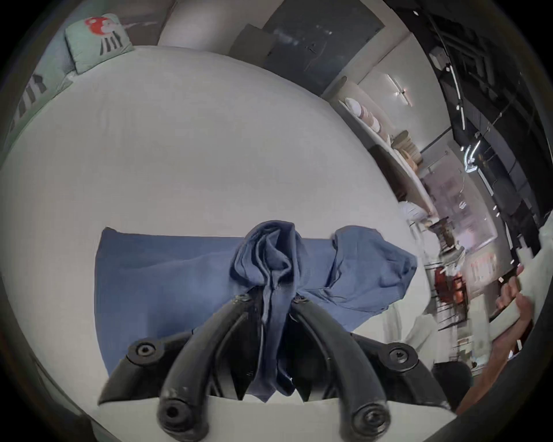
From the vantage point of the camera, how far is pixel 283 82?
0.74 m

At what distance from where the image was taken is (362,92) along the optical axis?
2.04 m

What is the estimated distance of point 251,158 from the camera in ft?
0.84

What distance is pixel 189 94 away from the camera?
267 mm

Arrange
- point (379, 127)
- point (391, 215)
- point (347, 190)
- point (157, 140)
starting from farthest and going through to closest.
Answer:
1. point (379, 127)
2. point (391, 215)
3. point (347, 190)
4. point (157, 140)

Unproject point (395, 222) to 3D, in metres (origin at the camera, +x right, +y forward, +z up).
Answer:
(0.435, 0.498, -0.008)

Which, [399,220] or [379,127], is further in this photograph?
[379,127]

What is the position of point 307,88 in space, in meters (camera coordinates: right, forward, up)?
(0.520, 2.162, 2.260)

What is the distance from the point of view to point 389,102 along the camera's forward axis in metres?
2.27

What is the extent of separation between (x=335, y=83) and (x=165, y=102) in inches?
120.76

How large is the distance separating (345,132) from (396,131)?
384.7 cm

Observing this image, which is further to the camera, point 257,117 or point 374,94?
point 374,94

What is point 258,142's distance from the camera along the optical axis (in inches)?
11.38

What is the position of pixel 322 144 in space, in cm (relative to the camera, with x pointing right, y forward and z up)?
(14.0, 45.3, 23.4)

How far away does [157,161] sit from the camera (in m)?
0.17

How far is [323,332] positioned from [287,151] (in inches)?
12.90

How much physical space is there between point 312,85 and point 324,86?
21.0 centimetres

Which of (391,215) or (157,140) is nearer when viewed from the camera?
(157,140)

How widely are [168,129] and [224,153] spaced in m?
0.11

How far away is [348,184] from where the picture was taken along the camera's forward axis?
0.40m

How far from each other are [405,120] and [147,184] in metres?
4.73

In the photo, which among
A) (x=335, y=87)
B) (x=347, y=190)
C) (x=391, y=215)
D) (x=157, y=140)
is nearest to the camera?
(x=157, y=140)

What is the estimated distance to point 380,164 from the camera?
149.1 centimetres
